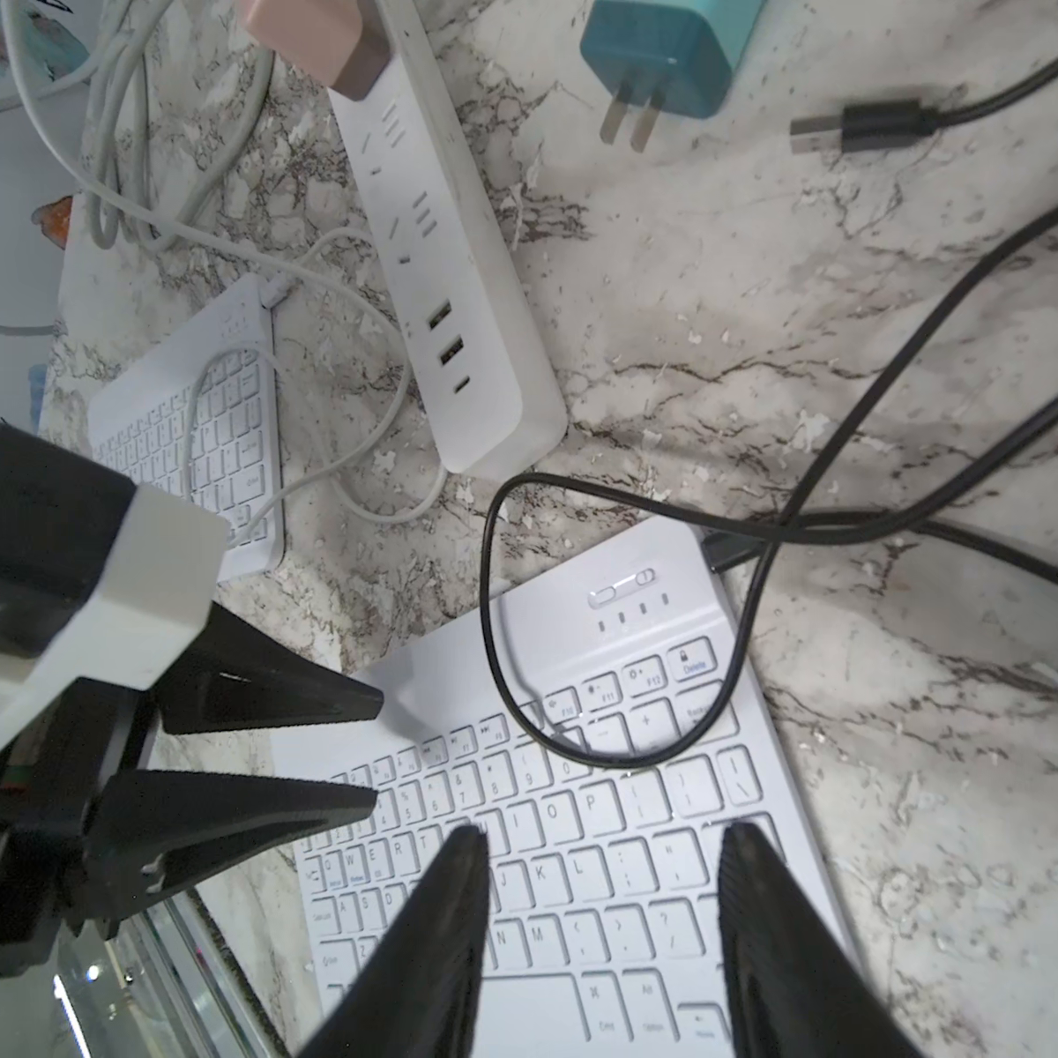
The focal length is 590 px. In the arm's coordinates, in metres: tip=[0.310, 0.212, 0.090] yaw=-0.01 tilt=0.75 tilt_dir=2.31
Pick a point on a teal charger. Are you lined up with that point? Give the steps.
Teal charger: at (662, 55)
Where the gripper would land if lowered straight down: (750, 740)
Gap right in the image ≈ -0.015 m
Gap up in the image ≈ 0.174 m
Image right, in the arm's axes = (cos(yaw), sin(yaw)) = (cos(-0.01), sin(-0.01)) = (1.000, -0.010)
Image up, in the arm's axes = (-sin(yaw), cos(yaw)) = (0.010, 1.000)
Move = gap right × image right + gap up × image up = -0.015 × (1.000, -0.010) + 0.174 × (0.010, 1.000) = (-0.013, 0.174) m
Target = tip + move = (0.310, 0.212) + (-0.013, 0.174) = (0.297, 0.386) m
Length of the move = √((-0.013)² + 0.174²) = 0.174 m
Lined up (within 0.02 m)? 0.174 ≥ 0.02, so no
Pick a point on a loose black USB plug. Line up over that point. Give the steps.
Loose black USB plug: at (864, 123)
Where the gripper would land if lowered straight down: (750, 740)
Gap right in the image ≈ 0.034 m
Gap up in the image ≈ 0.147 m
Image right, in the arm's axes = (cos(yaw), sin(yaw)) = (cos(-0.01), sin(-0.01)) = (1.000, -0.010)
Image up, in the arm's axes = (-sin(yaw), cos(yaw)) = (0.010, 1.000)
Move = gap right × image right + gap up × image up = 0.034 × (1.000, -0.010) + 0.147 × (0.010, 1.000) = (0.035, 0.147) m
Target = tip + move = (0.310, 0.212) + (0.035, 0.147) = (0.345, 0.359) m
Length of the move = √(0.035² + 0.147²) = 0.151 m
Lined up already (within 0.02 m)? 0.151 ≥ 0.02, so no
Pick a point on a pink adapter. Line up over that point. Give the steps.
Pink adapter: at (324, 38)
Where the gripper would land if lowered straight down: (750, 740)
Gap right in the image ≈ -0.135 m
Gap up in the image ≈ 0.218 m
Image right, in the arm's axes = (cos(yaw), sin(yaw)) = (cos(-0.01), sin(-0.01)) = (1.000, -0.010)
Image up, in the arm's axes = (-sin(yaw), cos(yaw)) = (0.010, 1.000)
Move = gap right × image right + gap up × image up = -0.135 × (1.000, -0.010) + 0.218 × (0.010, 1.000) = (-0.133, 0.219) m
Target = tip + move = (0.310, 0.212) + (-0.133, 0.219) = (0.177, 0.431) m
Length of the move = √((-0.133)² + 0.219²) = 0.256 m
Lined up already (within 0.02 m)? 0.256 ≥ 0.02, so no
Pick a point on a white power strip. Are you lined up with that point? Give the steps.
White power strip: at (460, 302)
Where the gripper would land if lowered straight down: (750, 740)
Gap right in the image ≈ -0.091 m
Gap up in the image ≈ 0.128 m
Image right, in the arm's axes = (cos(yaw), sin(yaw)) = (cos(-0.01), sin(-0.01)) = (1.000, -0.010)
Image up, in the arm's axes = (-sin(yaw), cos(yaw)) = (0.010, 1.000)
Move = gap right × image right + gap up × image up = -0.091 × (1.000, -0.010) + 0.128 × (0.010, 1.000) = (-0.090, 0.129) m
Target = tip + move = (0.310, 0.212) + (-0.090, 0.129) = (0.220, 0.341) m
Length of the move = √((-0.090)² + 0.129²) = 0.157 m
Lined up (within 0.02 m)? 0.157 ≥ 0.02, so no
